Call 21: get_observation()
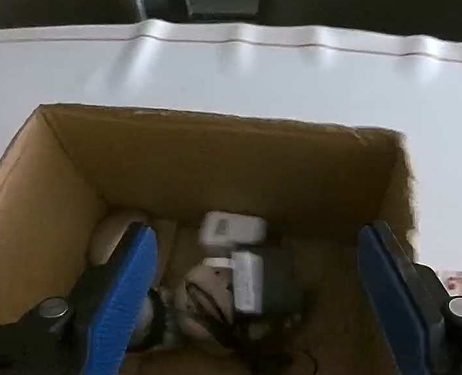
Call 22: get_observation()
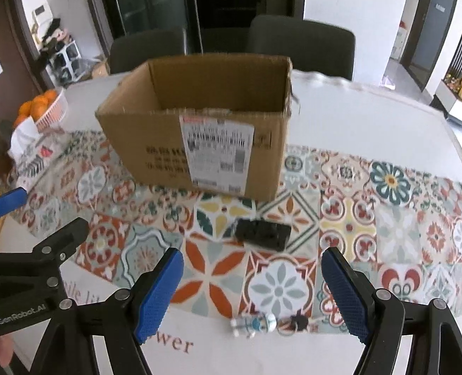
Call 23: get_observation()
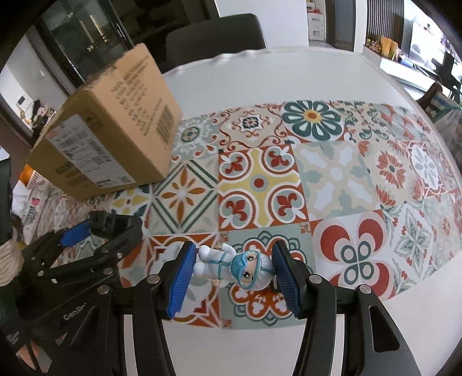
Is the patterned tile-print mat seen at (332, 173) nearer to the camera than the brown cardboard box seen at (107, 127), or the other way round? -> The brown cardboard box.
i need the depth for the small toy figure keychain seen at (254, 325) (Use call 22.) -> 8.0 inches.
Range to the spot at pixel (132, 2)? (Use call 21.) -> 21.2 inches.
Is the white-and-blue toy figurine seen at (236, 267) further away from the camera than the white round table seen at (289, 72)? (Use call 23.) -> Nope.
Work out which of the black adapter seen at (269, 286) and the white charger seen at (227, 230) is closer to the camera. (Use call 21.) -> The black adapter.
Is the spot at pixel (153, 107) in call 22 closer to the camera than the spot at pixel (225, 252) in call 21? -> Nope.
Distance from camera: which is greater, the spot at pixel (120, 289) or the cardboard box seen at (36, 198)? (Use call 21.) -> The cardboard box seen at (36, 198).
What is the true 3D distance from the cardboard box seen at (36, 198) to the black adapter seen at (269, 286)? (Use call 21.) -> 6.6 inches.
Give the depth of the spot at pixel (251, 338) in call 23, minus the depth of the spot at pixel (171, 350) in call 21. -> -6.5 inches.
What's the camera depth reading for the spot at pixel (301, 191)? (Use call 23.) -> 7.1 inches.
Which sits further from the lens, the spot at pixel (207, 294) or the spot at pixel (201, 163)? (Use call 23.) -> The spot at pixel (201, 163).
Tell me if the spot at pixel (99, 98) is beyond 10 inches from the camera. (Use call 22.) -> Yep.
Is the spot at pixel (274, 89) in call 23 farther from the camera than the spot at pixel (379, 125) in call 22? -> Nope.
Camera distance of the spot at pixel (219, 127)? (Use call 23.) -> 9.7 inches.
